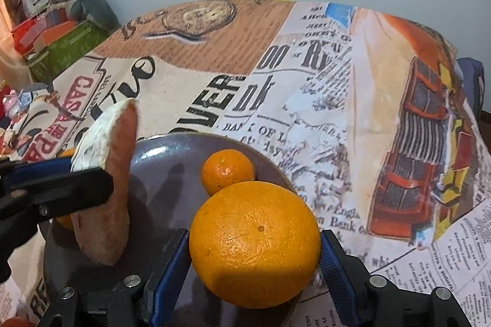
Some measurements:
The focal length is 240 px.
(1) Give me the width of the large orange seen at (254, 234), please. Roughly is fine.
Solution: 6 centimetres.
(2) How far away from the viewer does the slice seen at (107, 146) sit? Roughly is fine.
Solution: 10 centimetres.
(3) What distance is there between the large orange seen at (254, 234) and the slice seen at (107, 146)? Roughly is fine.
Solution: 8 centimetres.
